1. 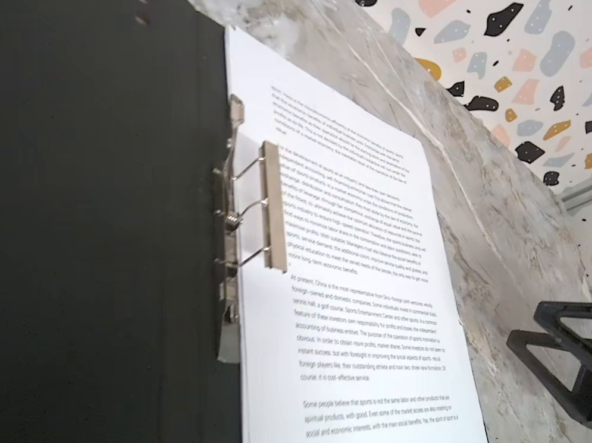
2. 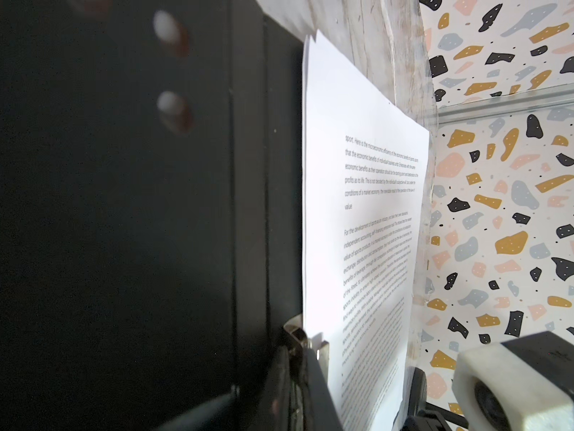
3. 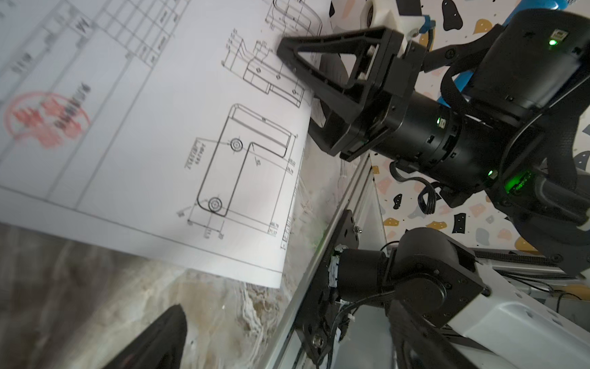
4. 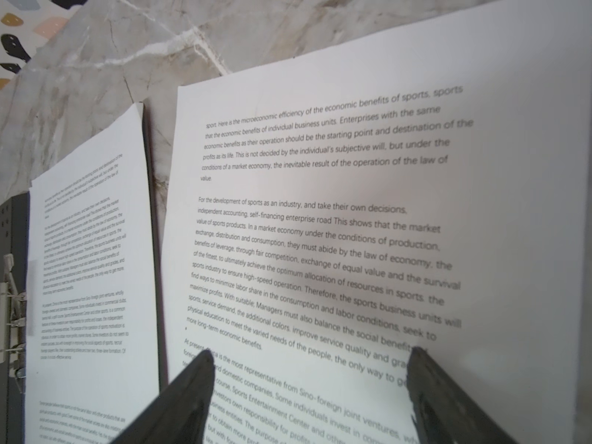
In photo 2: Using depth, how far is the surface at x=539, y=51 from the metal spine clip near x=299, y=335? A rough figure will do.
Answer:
The vector from the surface at x=539, y=51 to the metal spine clip near x=299, y=335 has a length of 59 cm.
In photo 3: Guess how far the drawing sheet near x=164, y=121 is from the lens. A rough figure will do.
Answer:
The camera's distance to the drawing sheet near x=164, y=121 comes out to 13 cm.
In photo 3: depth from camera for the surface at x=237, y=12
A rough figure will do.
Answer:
The surface at x=237, y=12 appears at a camera distance of 16 cm.
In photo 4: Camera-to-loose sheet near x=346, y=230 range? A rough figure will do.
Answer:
In camera coordinates, the loose sheet near x=346, y=230 has a depth of 11 cm.
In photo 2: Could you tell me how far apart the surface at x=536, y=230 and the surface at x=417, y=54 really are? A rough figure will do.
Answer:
From the surface at x=536, y=230 to the surface at x=417, y=54 it is 45 cm.
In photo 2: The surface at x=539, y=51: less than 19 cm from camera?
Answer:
No.
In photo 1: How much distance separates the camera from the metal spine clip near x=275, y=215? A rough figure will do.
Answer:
The depth at the metal spine clip near x=275, y=215 is 20 cm.
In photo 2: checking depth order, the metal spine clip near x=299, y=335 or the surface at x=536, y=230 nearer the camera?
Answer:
Looking at the metal spine clip near x=299, y=335 and the surface at x=536, y=230, the camera sits closer to the metal spine clip near x=299, y=335.
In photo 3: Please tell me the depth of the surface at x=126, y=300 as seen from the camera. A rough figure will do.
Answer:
The surface at x=126, y=300 lies at roughly 11 cm from the camera.
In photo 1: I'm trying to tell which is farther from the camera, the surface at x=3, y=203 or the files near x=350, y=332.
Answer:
As for the surface at x=3, y=203 and the files near x=350, y=332, the farther away is the files near x=350, y=332.
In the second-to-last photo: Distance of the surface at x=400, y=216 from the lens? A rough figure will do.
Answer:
The surface at x=400, y=216 is at a depth of 59 cm.
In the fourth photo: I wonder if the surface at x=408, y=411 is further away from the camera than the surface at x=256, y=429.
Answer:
No.
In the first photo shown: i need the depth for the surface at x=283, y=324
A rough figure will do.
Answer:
The z-distance from the camera to the surface at x=283, y=324 is 20 cm.
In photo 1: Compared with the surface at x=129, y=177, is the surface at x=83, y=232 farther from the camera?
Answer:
No.
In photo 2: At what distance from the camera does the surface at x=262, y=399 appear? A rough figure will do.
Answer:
From the lens, the surface at x=262, y=399 is about 7 cm away.
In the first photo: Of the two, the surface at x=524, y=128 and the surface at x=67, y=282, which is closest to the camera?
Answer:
In the comparison between the surface at x=524, y=128 and the surface at x=67, y=282, the closer to the camera is the surface at x=67, y=282.
